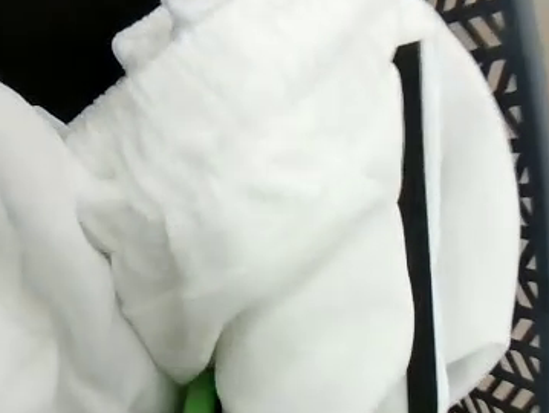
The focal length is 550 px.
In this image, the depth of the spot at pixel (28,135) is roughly 10 cm.
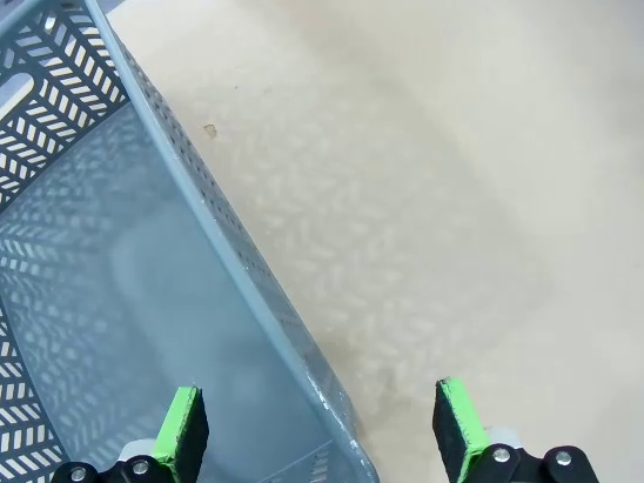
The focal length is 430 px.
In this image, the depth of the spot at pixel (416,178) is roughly 26 cm.
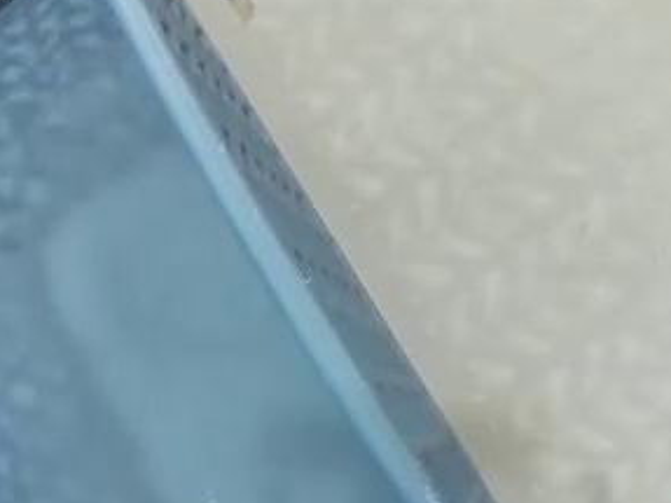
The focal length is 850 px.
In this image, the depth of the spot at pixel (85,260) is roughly 28 cm.
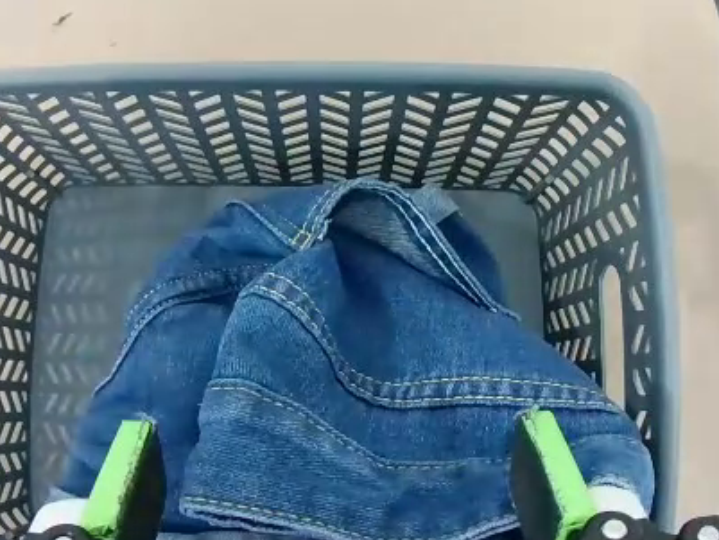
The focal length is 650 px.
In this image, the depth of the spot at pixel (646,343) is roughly 24 cm.
